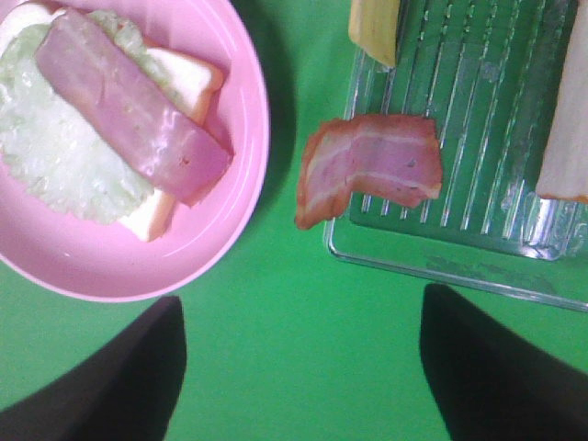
* **the plate at pixel x=83, y=259 distance from fingertips:** 22 cm
